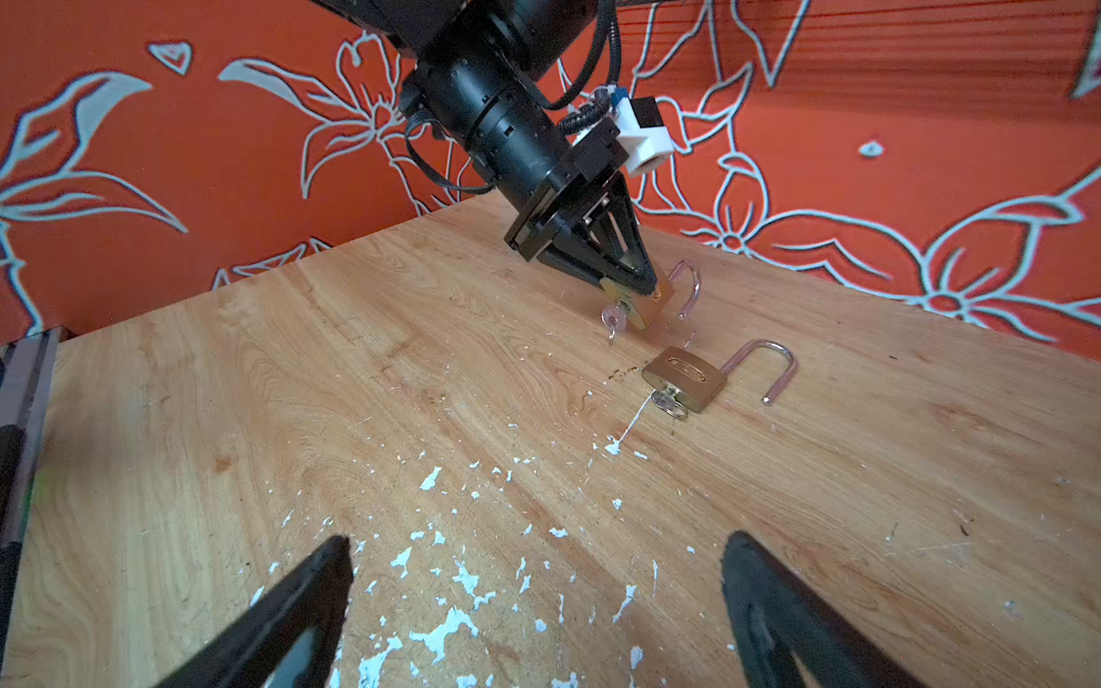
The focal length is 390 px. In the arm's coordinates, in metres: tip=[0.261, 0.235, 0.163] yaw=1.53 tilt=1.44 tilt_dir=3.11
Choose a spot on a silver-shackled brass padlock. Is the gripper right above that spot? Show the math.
Silver-shackled brass padlock: pixel (686, 380)
Where the gripper would land: below the image
Offset right in the image ≈ 0.122 m
Offset up in the image ≈ 0.200 m
Image right, in the arm's axes = (cos(yaw), sin(yaw)) = (cos(1.53), sin(1.53)) = (0.041, 0.999)
Image up, in the arm's axes = (-sin(yaw), cos(yaw)) = (-0.999, 0.041)
Move = offset right × image right + offset up × image up = 0.122 × (0.041, 0.999) + 0.200 × (-0.999, 0.041) = (-0.195, 0.130) m
Goal = tip + move = (0.261, 0.235) + (-0.195, 0.130) = (0.066, 0.365) m
Length of the move = √((-0.195)² + 0.130²) = 0.234 m
Lined up (within 0.02 m)? 0.234 ≥ 0.02, so no
